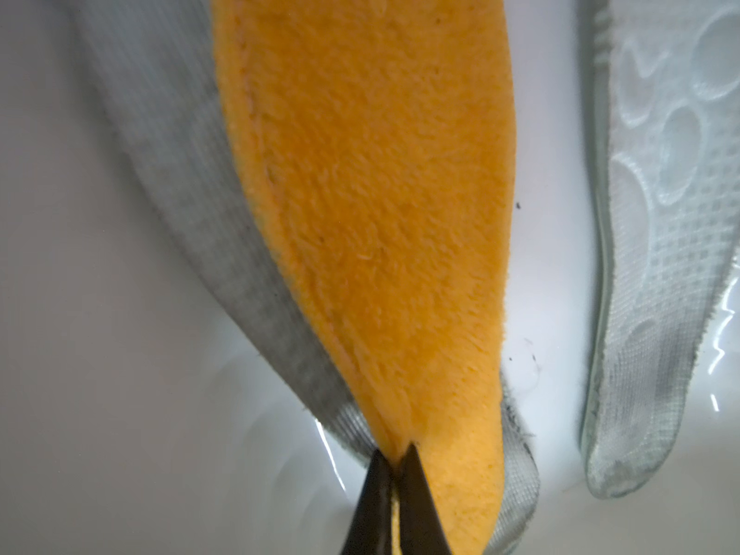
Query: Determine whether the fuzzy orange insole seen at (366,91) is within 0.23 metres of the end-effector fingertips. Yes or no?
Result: Yes.
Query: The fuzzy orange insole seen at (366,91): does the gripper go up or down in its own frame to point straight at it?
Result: Up.
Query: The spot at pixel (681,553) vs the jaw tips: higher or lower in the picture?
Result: Lower.
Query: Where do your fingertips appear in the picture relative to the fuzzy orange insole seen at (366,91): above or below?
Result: Below.
